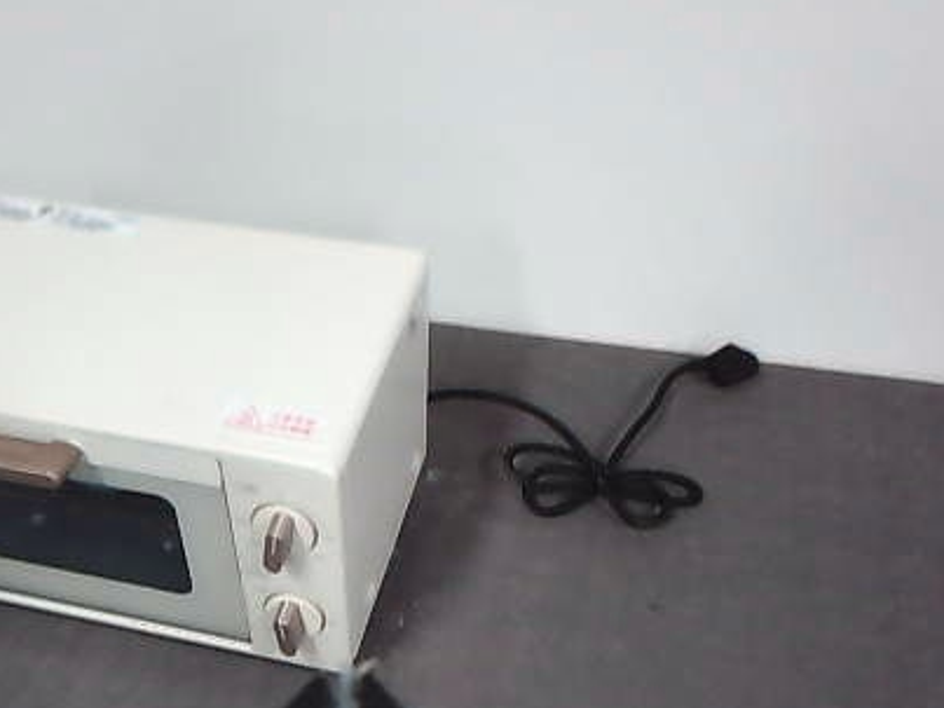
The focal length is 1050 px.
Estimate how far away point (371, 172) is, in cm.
84.8
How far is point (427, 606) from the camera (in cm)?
71.5
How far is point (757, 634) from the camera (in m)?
0.693
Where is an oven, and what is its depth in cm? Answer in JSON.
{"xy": [80, 416], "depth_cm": 54.7}
